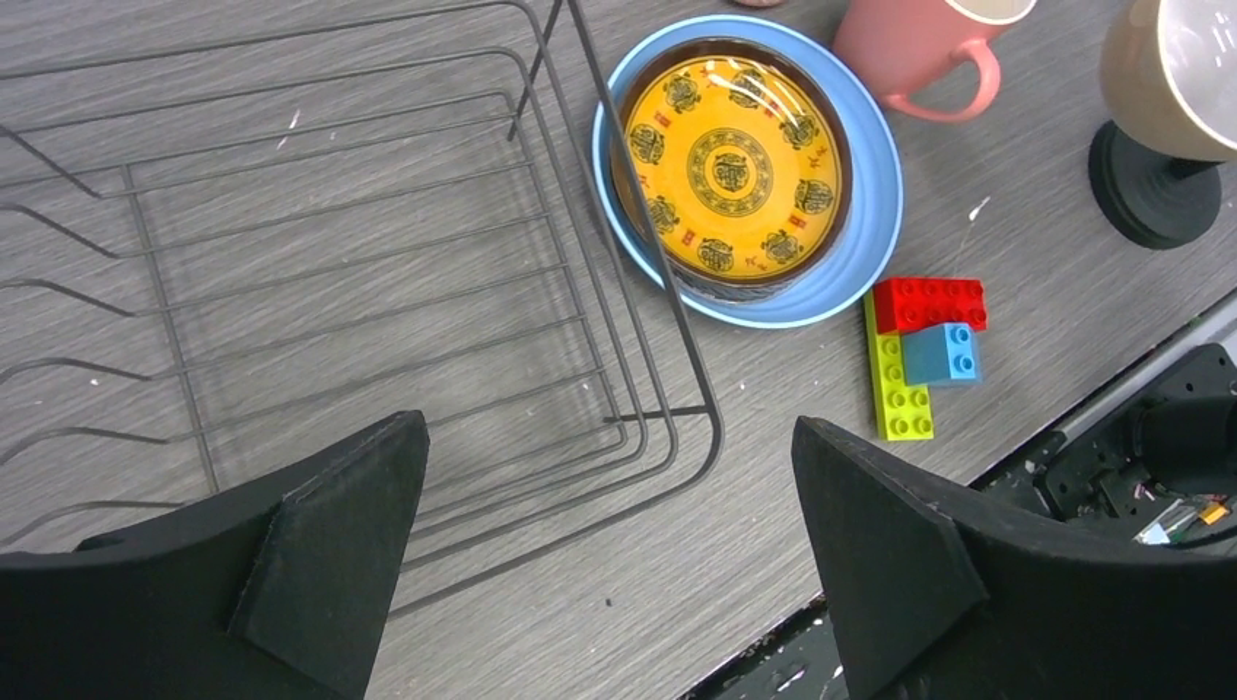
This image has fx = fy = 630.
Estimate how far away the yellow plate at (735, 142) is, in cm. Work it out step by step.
Actual span ≈ 14.9 cm
Edge pixels: (704, 41), (780, 280)
Apparent span = √((780 − 704)² + (280 − 41)²) = 251 px
Distance = focal length × actual span / apparent span = 630 × 14.9 / 251 = 37.4 cm
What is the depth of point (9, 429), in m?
0.289
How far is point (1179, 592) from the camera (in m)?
0.047
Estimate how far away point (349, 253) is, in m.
0.338
